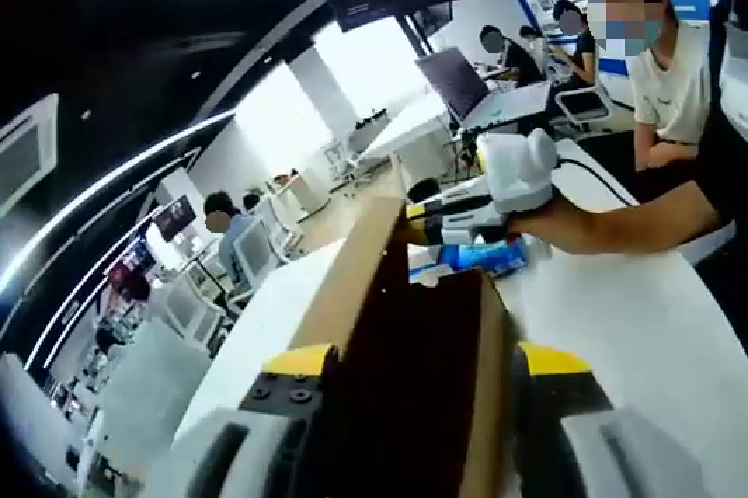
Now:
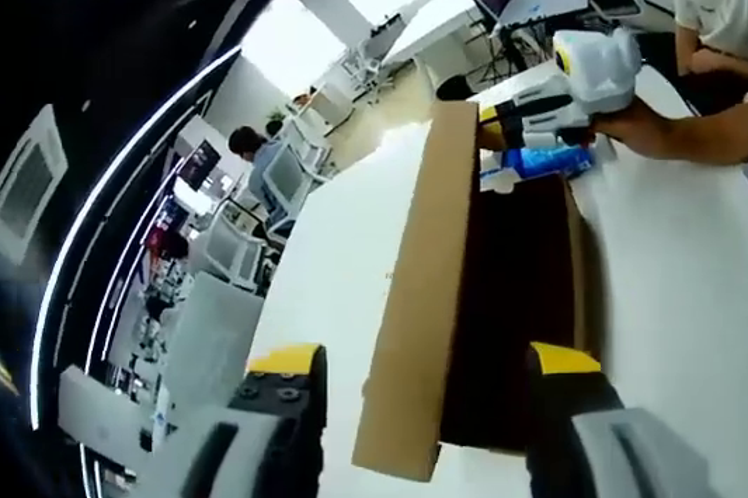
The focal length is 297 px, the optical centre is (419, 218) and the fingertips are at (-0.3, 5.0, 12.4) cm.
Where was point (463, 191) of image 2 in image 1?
[365, 279]
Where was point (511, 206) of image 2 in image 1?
[434, 298]
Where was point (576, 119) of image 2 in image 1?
[490, 218]
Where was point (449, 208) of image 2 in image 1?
[349, 294]
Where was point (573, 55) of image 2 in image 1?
[488, 156]
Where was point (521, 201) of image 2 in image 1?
[443, 293]
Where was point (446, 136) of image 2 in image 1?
[367, 228]
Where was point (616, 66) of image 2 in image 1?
[527, 166]
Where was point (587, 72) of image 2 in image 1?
[499, 172]
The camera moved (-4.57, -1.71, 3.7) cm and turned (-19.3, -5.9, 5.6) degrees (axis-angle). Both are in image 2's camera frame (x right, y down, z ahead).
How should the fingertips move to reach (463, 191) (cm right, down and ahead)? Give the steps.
Match in image 1: (365, 279)
Lens distortion: small
Without the rotation = (365, 279) rotated by (19.3, 5.9, -5.6) degrees = (398, 181)
Parallax in x = 398 − 463 = -65 px
Pixels from centre = 398 − 419 = -21 px
Depth = (focal length × move right − pixels from centre × move ahead) / parallax = (297 × (-4.57) − (-21) × 3.7) / (-65) = (-1357.29 − (-77.7)) / (-65) = -1279.59 / (-65) = 19.7 cm
Right of the camera = (x − centre x) × depth / focal length = (463 − 419) × 19.7 / 297 = 2.9 cm
Down from the camera = (y − centre y) × depth / focal length = (191 − 218) × 19.7 / 297 = -1.8 cm
Offset = (right, down, depth) − fingertips = (2.9, -1.8, 19.7) − (-0.3, 5.0, 12.4) = (3.2, -6.8, 7.3) cm
Is that point where the fingertips would close? no
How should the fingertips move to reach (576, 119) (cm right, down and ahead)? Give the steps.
Match in image 1: (490, 218)
Lens distortion: too large to triangulate
Depth by eye ≈ 23.4 cm
Right of the camera ≈ 14.4 cm
Down from the camera ≈ -9.1 cm
Offset = (right, down, depth) − fingertips = (14.4, -9.1, 23.4) − (-0.3, 5.0, 12.4) = (14.7, -14.1, 11.0) cm
Is that point where the fingertips would close? no
